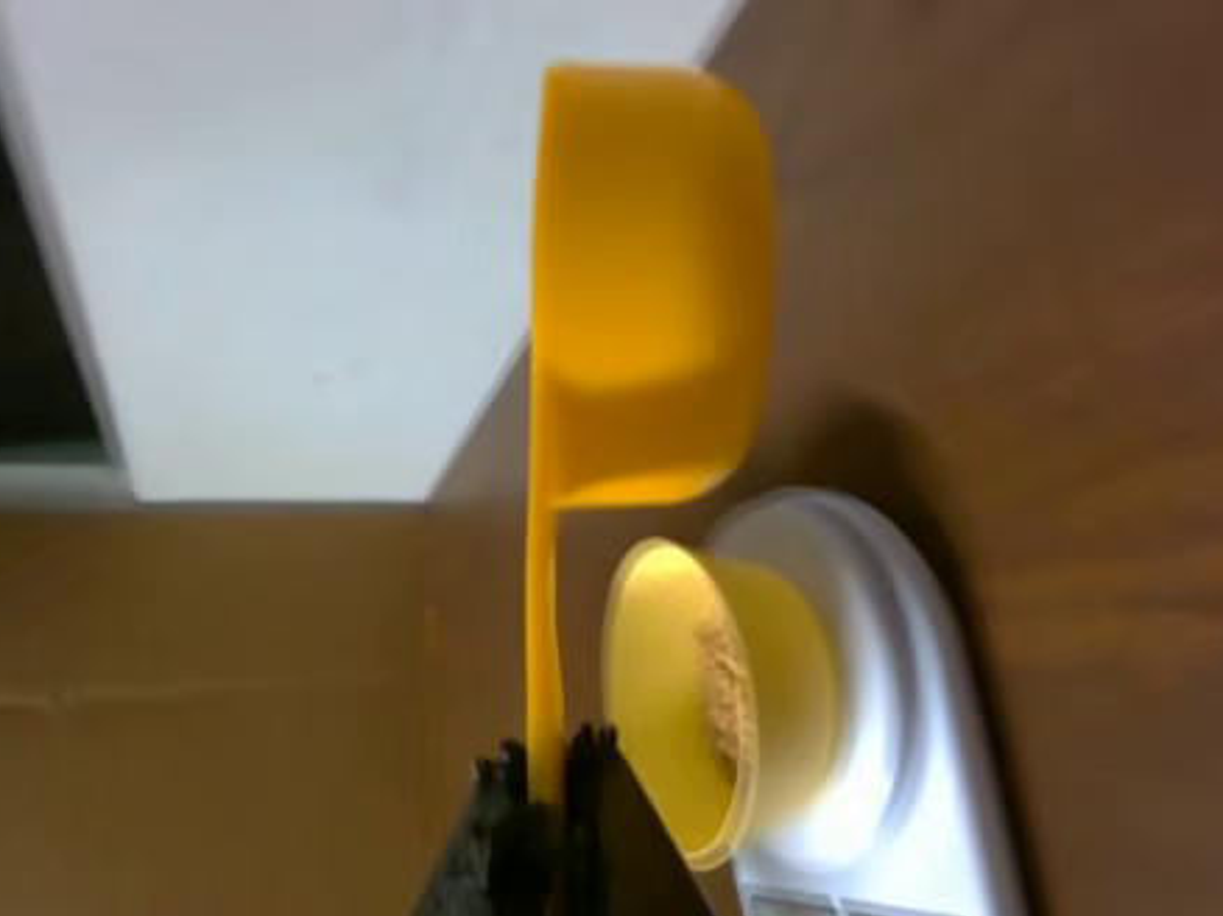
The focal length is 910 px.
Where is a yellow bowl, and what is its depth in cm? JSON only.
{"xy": [663, 744], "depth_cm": 39.1}
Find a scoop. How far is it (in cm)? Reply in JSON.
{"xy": [632, 303], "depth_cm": 11.2}
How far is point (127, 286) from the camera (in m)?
0.67
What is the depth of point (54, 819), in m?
0.94
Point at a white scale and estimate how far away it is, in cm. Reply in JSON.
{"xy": [880, 889], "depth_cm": 32.2}
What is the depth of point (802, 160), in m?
0.40
